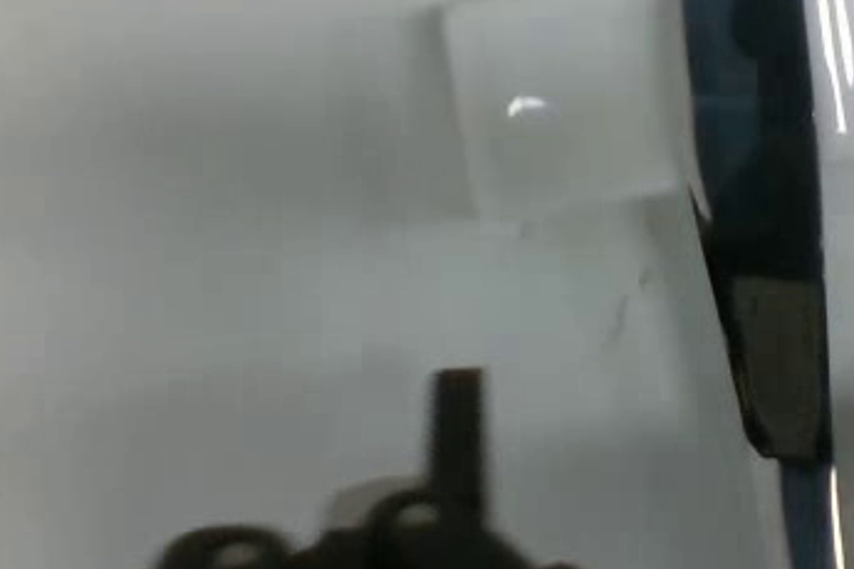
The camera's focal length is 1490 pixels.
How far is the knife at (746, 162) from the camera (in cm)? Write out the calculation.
Physical span: about 1.5 cm
Endpoints: (699, 167), (817, 157)
Apparent span = sqrt((817 - 699)^2 + (167 - 157)^2) = 118 px
Depth = focal length * physical span / apparent span = 1490 * 1.5 / 118 = 18.9 cm
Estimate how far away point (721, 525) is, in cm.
22.1
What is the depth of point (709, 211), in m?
0.203
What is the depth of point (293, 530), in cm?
23.6
